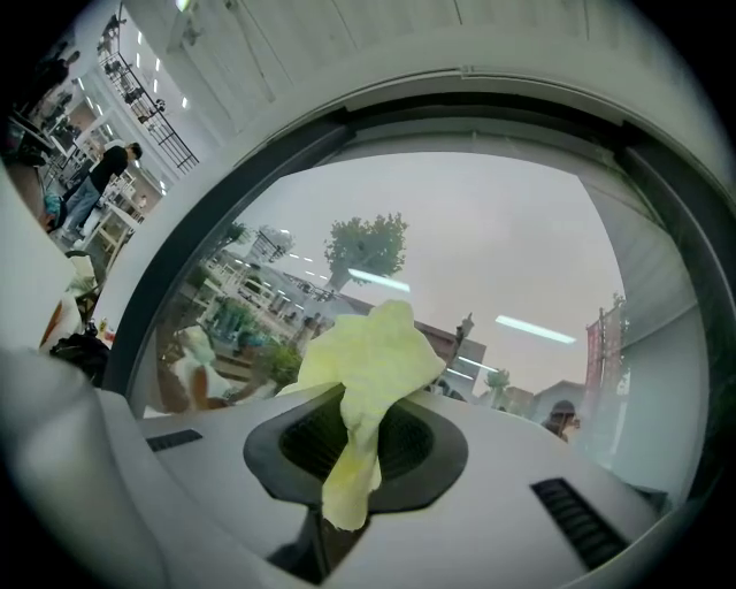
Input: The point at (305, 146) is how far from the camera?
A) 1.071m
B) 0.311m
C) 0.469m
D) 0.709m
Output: D)
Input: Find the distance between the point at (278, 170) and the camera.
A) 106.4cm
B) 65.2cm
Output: B)
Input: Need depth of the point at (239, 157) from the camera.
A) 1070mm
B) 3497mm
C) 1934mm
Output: A)
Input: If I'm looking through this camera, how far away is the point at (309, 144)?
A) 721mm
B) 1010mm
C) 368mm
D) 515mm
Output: A)
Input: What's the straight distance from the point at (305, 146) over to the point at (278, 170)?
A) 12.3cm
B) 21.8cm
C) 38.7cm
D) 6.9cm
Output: B)
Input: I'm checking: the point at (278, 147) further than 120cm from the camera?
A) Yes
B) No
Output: B)
